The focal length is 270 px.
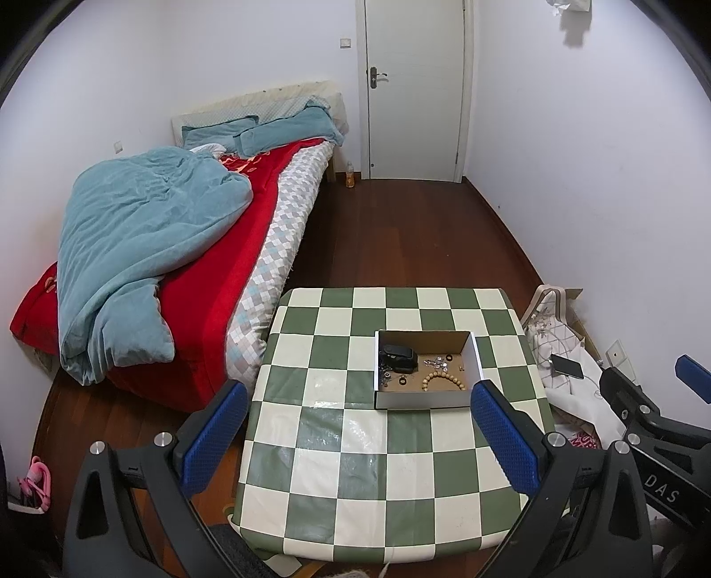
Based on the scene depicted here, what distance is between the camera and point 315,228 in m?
1.669

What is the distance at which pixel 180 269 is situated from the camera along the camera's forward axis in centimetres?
63.1

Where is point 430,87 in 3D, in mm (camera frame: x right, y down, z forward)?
(577, -1693, 1609)

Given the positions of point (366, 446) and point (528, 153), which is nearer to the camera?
point (366, 446)

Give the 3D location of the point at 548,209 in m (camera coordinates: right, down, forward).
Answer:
(0.946, -0.457, 1.058)

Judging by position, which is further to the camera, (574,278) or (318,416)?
(574,278)

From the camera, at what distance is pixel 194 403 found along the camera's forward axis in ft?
1.921

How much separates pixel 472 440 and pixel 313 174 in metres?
1.285

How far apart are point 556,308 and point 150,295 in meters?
1.255

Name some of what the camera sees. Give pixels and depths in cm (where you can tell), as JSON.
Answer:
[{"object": "green-and-cream checkered table", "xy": [356, 480], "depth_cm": 35.2}, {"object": "bed", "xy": [187, 249], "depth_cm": 62.3}, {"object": "wooden bead bracelet", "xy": [445, 381]}, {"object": "white door", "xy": [413, 89], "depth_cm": 163.8}, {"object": "shallow cardboard box", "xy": [474, 361], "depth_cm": 42.9}, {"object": "black case", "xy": [398, 357], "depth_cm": 46.2}]

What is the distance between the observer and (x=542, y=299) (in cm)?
79.3

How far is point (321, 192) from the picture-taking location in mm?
2072

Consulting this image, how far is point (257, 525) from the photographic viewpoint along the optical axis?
290mm

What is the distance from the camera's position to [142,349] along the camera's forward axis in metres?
0.425

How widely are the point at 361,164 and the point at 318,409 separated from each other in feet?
7.208

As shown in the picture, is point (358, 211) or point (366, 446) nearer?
point (366, 446)

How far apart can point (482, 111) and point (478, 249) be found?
3.793 feet

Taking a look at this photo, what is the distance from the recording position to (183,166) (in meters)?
0.931
